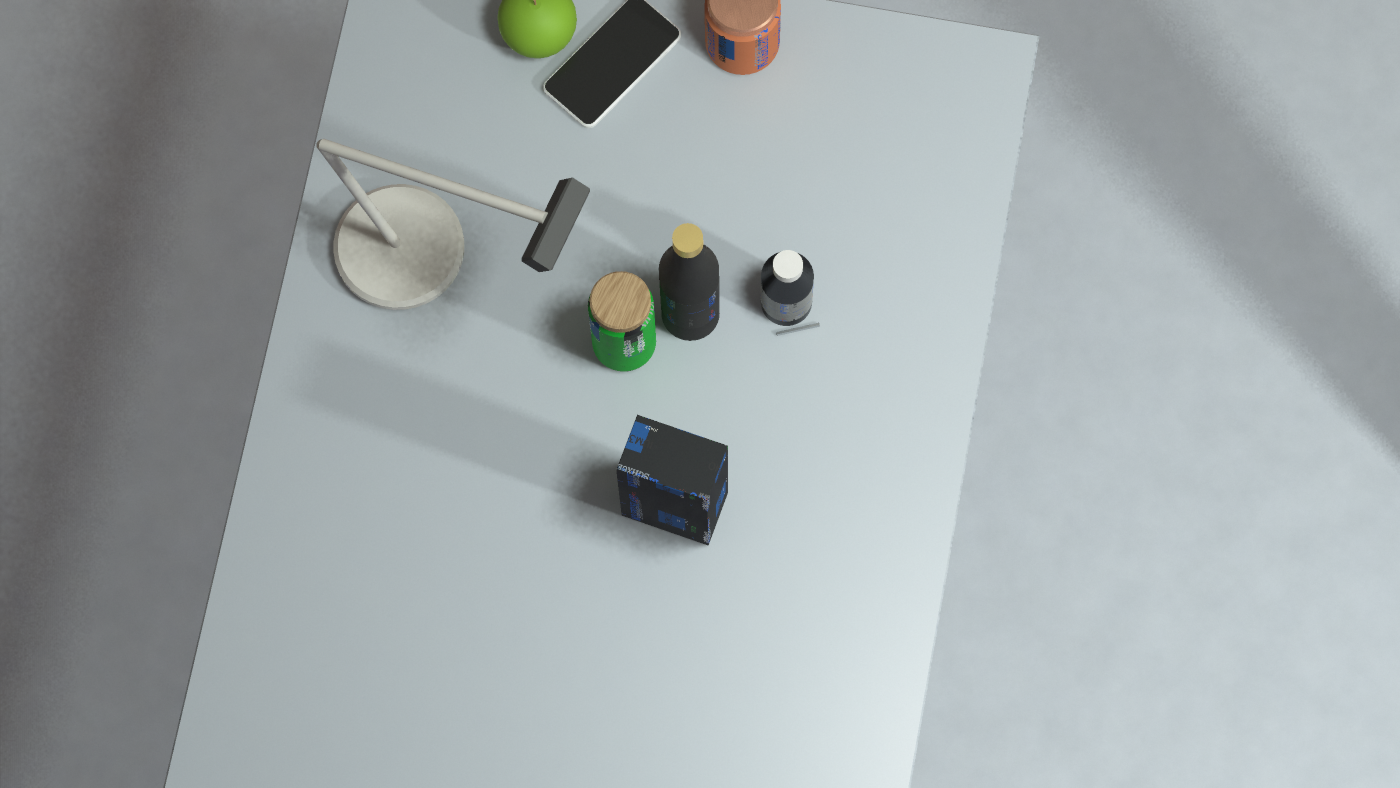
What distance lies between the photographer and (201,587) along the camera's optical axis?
4426 mm

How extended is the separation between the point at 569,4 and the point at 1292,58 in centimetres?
127.8

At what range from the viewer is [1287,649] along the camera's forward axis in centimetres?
439.0

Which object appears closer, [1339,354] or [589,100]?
[589,100]

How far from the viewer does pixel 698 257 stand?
11.407ft

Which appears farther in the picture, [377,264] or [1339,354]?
[1339,354]

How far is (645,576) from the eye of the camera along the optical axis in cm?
359.3

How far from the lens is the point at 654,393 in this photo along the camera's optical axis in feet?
11.97

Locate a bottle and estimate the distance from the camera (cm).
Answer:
[787,288], 358.1 cm

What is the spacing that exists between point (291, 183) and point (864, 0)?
2.556 feet

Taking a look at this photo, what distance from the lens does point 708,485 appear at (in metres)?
3.44

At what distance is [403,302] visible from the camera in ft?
12.02

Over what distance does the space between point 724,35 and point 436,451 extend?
1.697 feet

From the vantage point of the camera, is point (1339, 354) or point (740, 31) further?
point (1339, 354)

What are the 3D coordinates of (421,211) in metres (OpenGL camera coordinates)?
(-0.288, 0.188, -3.691)

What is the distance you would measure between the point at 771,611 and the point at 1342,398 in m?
1.18

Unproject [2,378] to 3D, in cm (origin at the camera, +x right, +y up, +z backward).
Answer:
(-88.0, 2.0, -450.8)

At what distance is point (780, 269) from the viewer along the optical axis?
11.693ft
